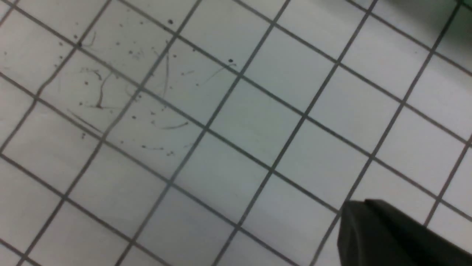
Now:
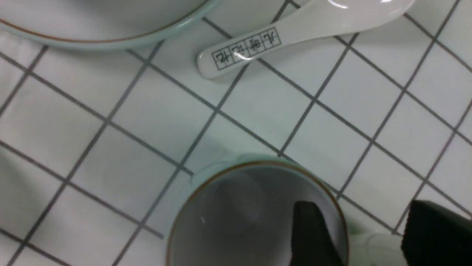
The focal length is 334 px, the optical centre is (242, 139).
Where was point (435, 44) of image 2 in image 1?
out of view
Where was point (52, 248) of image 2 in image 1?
out of view
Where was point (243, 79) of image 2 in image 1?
out of view
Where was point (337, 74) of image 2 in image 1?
out of view
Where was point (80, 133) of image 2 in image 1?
out of view
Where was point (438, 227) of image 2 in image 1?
on the gripper
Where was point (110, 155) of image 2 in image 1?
out of view
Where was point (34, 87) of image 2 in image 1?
out of view
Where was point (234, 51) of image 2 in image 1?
out of view
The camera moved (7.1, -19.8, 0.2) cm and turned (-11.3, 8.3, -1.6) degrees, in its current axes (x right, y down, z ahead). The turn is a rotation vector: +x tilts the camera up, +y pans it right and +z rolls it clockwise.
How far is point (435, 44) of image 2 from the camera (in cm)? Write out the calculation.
Same point in image 1: out of view, so can't triangulate
Depth by eye ≈ 22.9 cm
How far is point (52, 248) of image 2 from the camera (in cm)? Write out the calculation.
Same point in image 1: out of view, so can't triangulate
Depth by eye ≈ 18.9 cm
